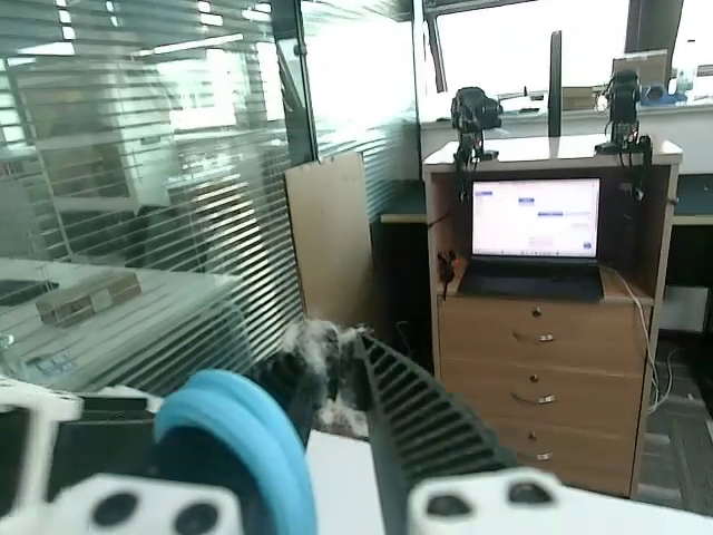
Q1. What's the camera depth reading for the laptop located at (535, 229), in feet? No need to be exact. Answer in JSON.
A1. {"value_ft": 5}

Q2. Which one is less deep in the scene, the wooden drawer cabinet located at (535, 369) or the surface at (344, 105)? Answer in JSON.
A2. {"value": "wooden drawer cabinet located at (535, 369)"}

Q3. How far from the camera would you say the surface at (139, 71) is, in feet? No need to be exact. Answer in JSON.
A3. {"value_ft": 3}

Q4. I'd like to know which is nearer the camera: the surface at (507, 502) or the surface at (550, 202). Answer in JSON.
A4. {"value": "surface at (507, 502)"}

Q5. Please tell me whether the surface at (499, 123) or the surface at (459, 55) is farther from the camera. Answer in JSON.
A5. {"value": "surface at (459, 55)"}

